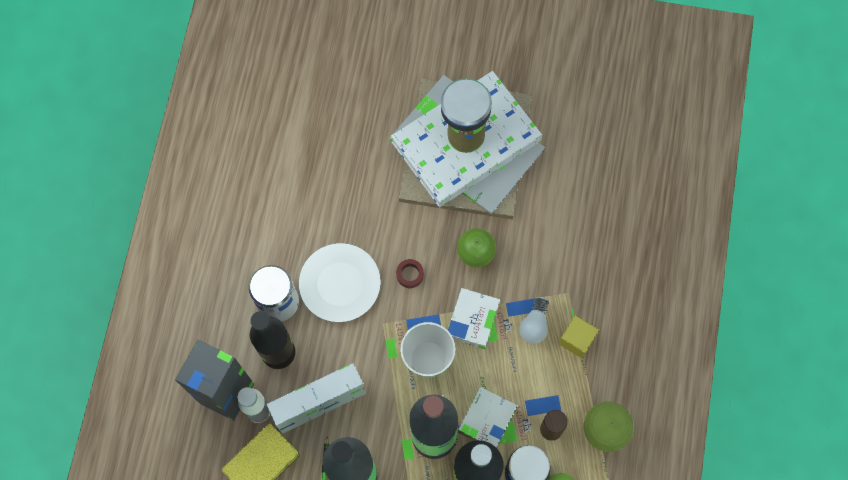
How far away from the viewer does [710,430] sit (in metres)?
2.775

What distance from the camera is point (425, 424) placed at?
6.178 ft

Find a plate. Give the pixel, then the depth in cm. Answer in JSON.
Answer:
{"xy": [339, 282], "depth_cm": 218.7}

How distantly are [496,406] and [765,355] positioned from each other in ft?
3.235

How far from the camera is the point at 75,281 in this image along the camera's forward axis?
2899 millimetres

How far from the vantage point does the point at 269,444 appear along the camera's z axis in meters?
2.075

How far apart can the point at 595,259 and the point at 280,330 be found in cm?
58.2

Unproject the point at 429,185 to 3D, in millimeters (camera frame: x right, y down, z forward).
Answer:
(10, -96, 2180)

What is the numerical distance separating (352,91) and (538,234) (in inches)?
17.29

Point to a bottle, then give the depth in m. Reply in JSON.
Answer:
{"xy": [253, 405], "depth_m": 2.008}

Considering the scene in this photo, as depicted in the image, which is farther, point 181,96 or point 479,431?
point 181,96

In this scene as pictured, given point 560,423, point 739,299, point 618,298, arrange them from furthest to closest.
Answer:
point 739,299, point 618,298, point 560,423

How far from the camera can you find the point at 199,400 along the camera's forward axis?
2.064 meters

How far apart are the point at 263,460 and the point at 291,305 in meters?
0.265

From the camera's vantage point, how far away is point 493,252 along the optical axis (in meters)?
2.157

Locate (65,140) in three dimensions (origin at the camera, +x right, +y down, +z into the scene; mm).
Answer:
(-871, -242, 3007)

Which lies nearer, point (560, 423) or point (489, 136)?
point (560, 423)

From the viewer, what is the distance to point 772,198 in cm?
293.9

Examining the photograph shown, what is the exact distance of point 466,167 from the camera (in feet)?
7.182
